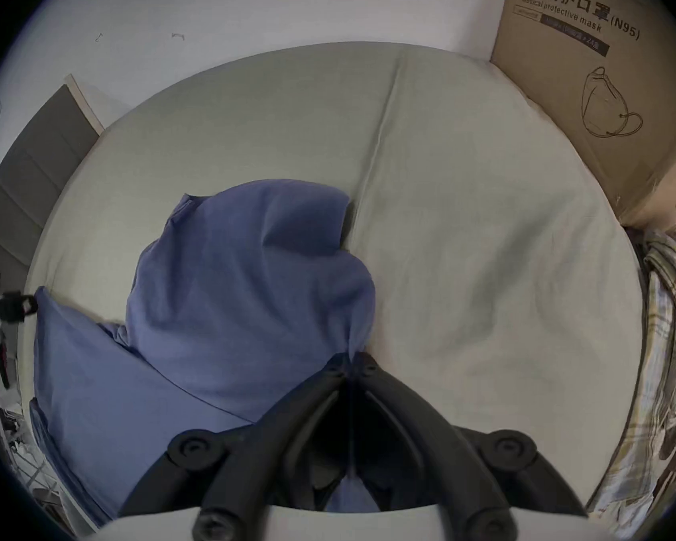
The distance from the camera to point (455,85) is 25.4 centimetres.
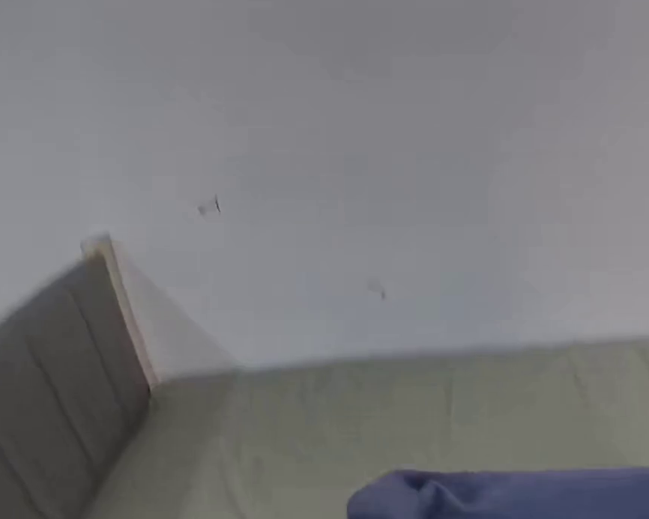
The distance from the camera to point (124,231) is 92.1 centimetres.
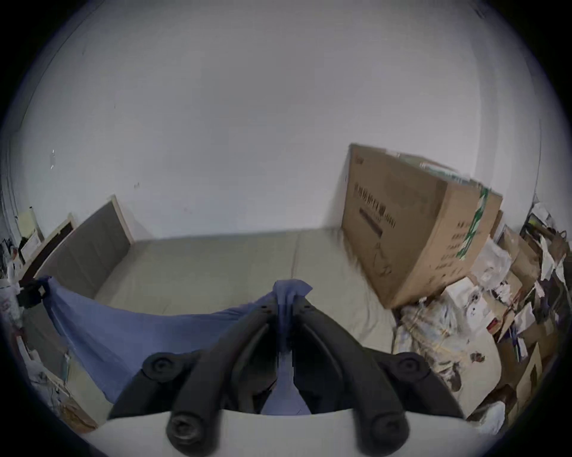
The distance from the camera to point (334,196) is 92.6 centimetres.
